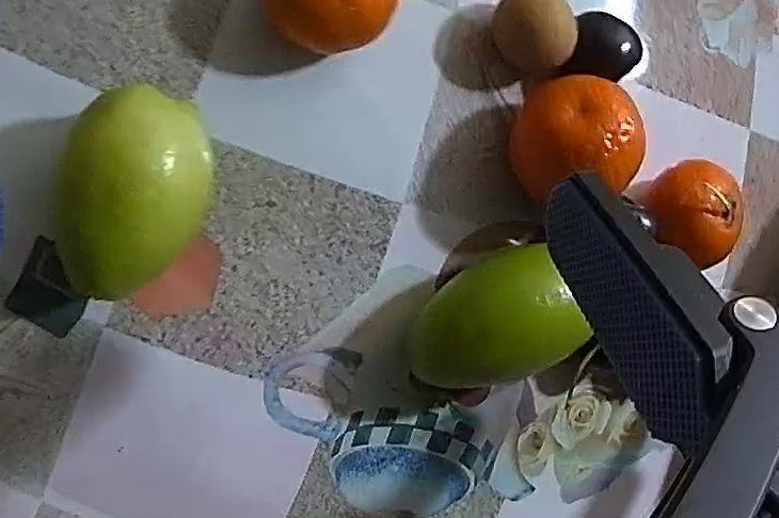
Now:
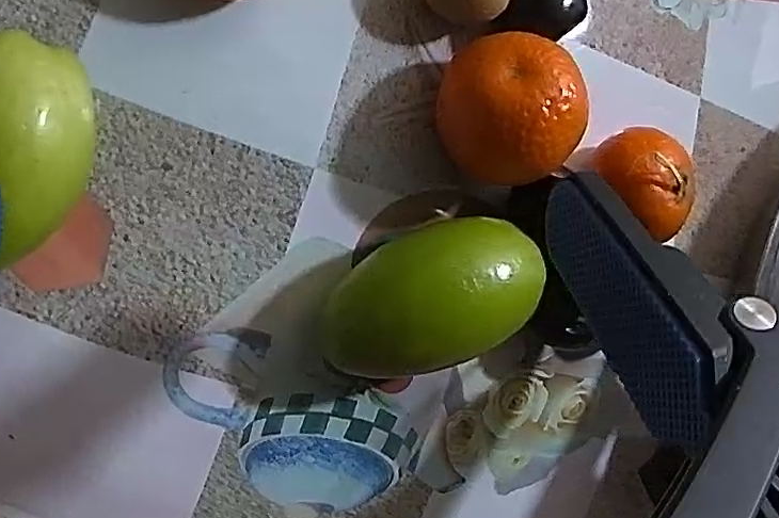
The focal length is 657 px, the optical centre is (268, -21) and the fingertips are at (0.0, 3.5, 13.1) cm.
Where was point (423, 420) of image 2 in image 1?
[497, 432]
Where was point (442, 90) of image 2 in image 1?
[514, 129]
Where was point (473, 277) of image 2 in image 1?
[540, 297]
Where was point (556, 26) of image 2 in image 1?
[615, 69]
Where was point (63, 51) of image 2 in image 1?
[183, 102]
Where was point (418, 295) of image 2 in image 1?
[493, 315]
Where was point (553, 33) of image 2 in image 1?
[612, 75]
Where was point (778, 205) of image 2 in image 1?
out of view
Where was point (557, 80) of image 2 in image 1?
[616, 115]
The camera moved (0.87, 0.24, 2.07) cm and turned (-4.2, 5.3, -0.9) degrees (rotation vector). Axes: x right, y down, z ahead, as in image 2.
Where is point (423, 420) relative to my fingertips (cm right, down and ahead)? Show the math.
Same point in image 1: (497, 432)
Lens distortion: too large to triangulate
Depth by eye: about 14.8 cm
Right of the camera: about 4.3 cm
Down from the camera: about 12.2 cm
Offset = (right, down, depth) - fingertips = (4.3, 12.2, 14.8) - (0.0, 3.5, 13.1) = (4.3, 8.7, 1.7) cm
Is that point where the fingertips would close? no
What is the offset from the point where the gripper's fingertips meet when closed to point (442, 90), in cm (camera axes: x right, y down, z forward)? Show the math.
Same point in image 1: (514, 129)
Lens distortion: too large to triangulate
Depth by eye: about 16.1 cm
Right of the camera: about 4.4 cm
Down from the camera: about 2.8 cm
Offset = (right, down, depth) - fingertips = (4.4, 2.8, 16.1) - (0.0, 3.5, 13.1) = (4.4, -0.7, 3.0) cm
Is that point where the fingertips would close? no
